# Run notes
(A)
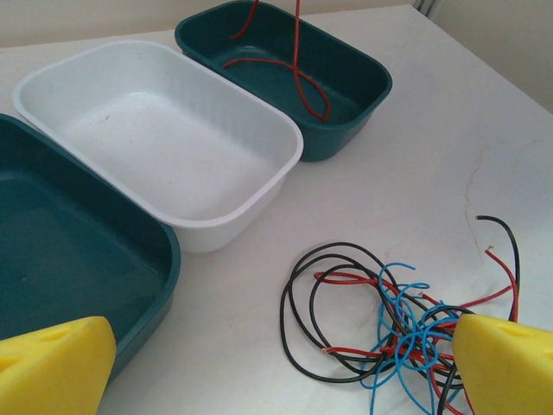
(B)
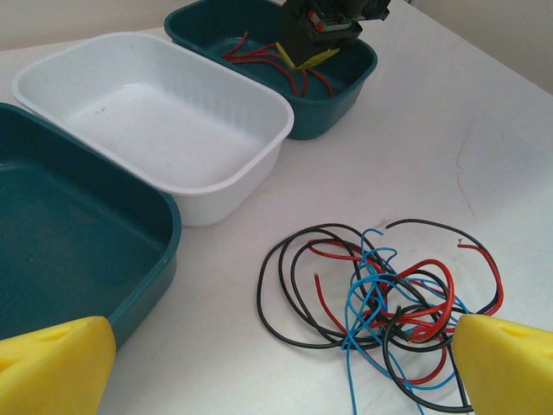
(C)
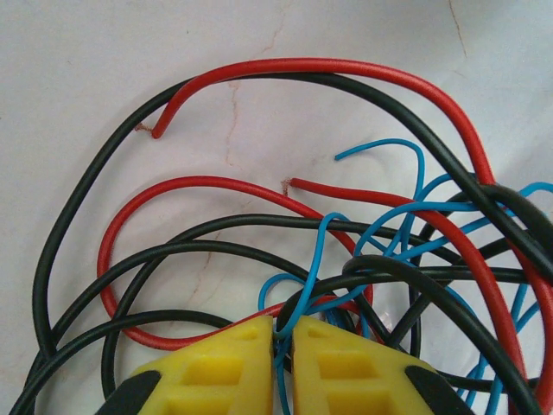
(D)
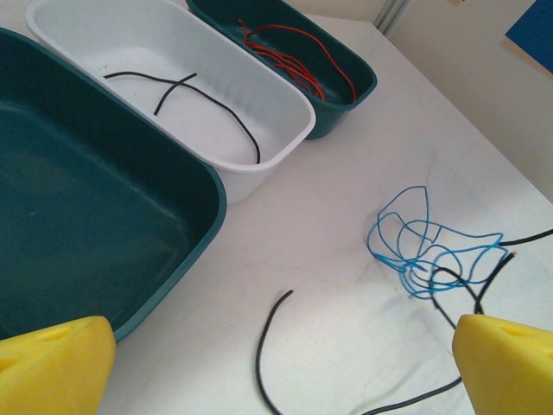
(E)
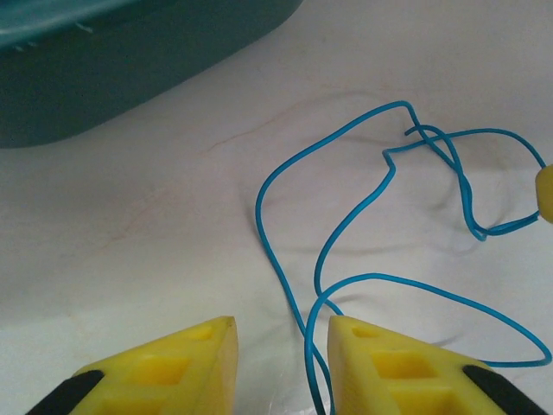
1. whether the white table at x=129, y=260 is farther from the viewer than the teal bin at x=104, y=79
yes
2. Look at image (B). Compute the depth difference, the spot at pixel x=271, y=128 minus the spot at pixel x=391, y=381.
10.3 centimetres
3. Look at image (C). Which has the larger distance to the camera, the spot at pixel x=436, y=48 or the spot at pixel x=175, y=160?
the spot at pixel x=436, y=48
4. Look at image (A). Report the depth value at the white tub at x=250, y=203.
26.0 centimetres
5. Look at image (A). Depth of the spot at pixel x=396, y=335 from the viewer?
26.8 centimetres
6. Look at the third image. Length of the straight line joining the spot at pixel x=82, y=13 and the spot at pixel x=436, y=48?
13.5 centimetres
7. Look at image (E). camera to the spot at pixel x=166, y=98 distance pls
11.1 centimetres
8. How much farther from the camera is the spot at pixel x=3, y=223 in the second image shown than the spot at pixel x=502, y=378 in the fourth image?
21.3 centimetres
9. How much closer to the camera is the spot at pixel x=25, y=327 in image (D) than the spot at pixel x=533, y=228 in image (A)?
17.8 centimetres
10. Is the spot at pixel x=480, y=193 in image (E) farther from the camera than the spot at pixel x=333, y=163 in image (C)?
yes
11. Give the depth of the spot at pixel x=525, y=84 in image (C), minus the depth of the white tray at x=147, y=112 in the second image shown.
-24.0 centimetres
